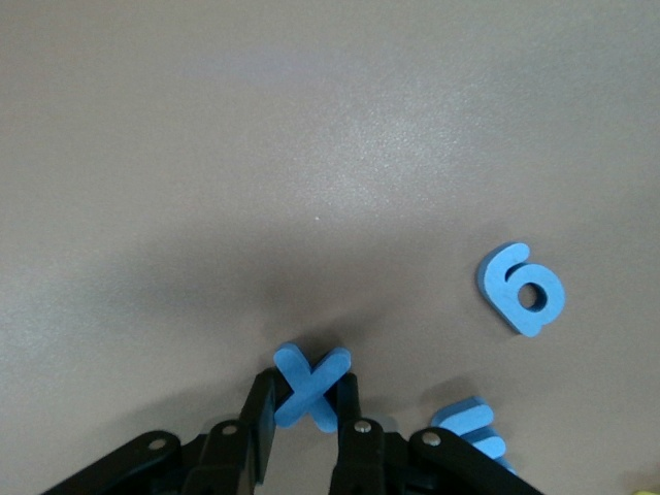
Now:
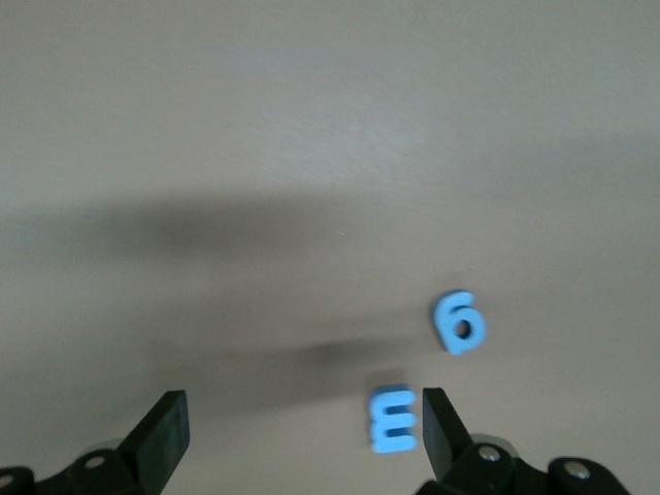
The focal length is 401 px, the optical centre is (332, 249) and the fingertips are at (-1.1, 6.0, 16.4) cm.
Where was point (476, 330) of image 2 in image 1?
[551, 293]
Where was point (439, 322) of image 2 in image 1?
[495, 295]
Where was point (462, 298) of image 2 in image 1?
[516, 253]
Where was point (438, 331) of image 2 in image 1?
[498, 309]
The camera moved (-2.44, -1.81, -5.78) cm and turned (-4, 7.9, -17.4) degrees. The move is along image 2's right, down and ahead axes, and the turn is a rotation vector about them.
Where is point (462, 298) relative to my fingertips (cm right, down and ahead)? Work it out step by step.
Same point in image 1: (516, 253)
Lens distortion: small
Without the rotation = (516, 253) rotated by (4, -7.9, 17.4) degrees = (448, 270)
Parallax in y = 270 - 298 = -28 px
Pixels from centre = 270 - 249 = 21 px
Depth = (focal length × move down - pixels from centre × move ahead) / parallax = (401 × (-1.81) - 21 × (-5.78)) / (-28) = (-725.81 - (-121.38)) / (-28) = -604.43 / (-28) = 21.6 cm
Right of the camera = (x - centre x) × depth / focal length = (462 - 332) × 21.6 / 401 = 7.0 cm
Down from the camera = (y - centre y) × depth / focal length = (298 - 249) × 21.6 / 401 = 2.6 cm
From the fingertips = (right, down, depth) - fingertips = (7.0, 2.6, 21.6) - (-1.1, 6.0, 16.4) = (8.1, -3.4, 5.2) cm
Between the fingers? no
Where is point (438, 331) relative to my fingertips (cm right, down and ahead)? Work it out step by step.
Same point in image 1: (498, 309)
Lens distortion: small
Without the rotation = (498, 309) rotated by (4, -7.9, 17.4) degrees = (416, 315)
Parallax in x = 416 - 438 = -22 px
Pixels from centre = 416 - 332 = 84 px
Depth = (focal length × move right - pixels from centre × move ahead) / parallax = (401 × (-2.44) - 84 × (-5.78)) / (-22) = (-978.44 - (-485.52)) / (-22) = -492.92 / (-22) = 22.4 cm
Right of the camera = (x - centre x) × depth / focal length = (438 - 332) × 22.4 / 401 = 5.9 cm
Down from the camera = (y - centre y) × depth / focal length = (331 - 249) × 22.4 / 401 = 4.6 cm
From the fingertips = (right, down, depth) - fingertips = (5.9, 4.6, 22.4) - (-1.1, 6.0, 16.4) = (7.0, -1.4, 6.0) cm
Between the fingers? no
